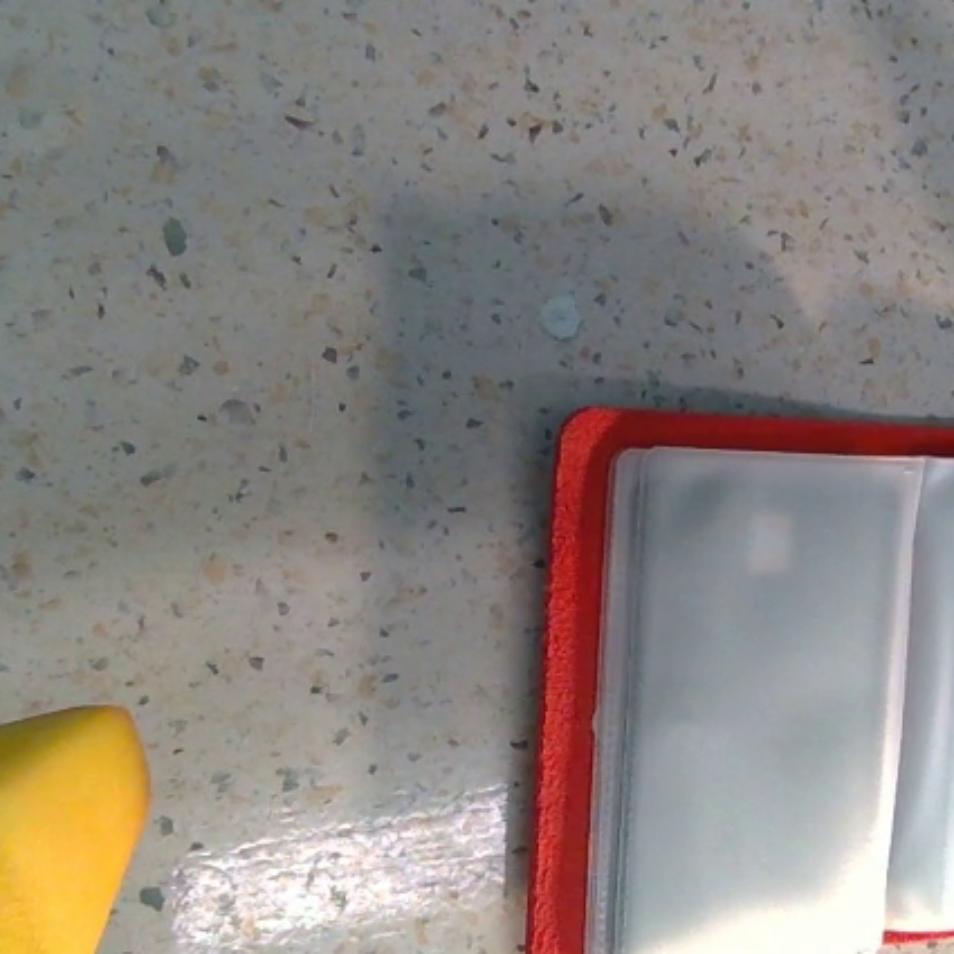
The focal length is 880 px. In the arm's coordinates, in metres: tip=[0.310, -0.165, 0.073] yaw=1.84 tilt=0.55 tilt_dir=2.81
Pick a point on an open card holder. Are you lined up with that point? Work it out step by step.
Open card holder: at (878, 645)
Spot straight below the gripper: (457, 630)
Error right in the image ≈ 0.078 m
Error up in the image ≈ -0.006 m
Image right, in the arm's axes = (cos(yaw), sin(yaw)) = (cos(1.84), sin(1.84)) = (-0.266, 0.964)
Image up, in the arm's axes = (-sin(yaw), cos(yaw)) = (-0.964, -0.266)
Move = error right · image right + error up · image up = 0.078 · (-0.266, 0.964) + (-0.006) · (-0.964, -0.266) = (-0.015, 0.077) m
Target = tip + move = (0.310, -0.165) + (-0.015, 0.077) = (0.295, -0.088) m
Distance to move = √((-0.015)² + 0.077²) = 0.078 m
Lined up (within 0.02 m)? 0.078 ≥ 0.02, so no
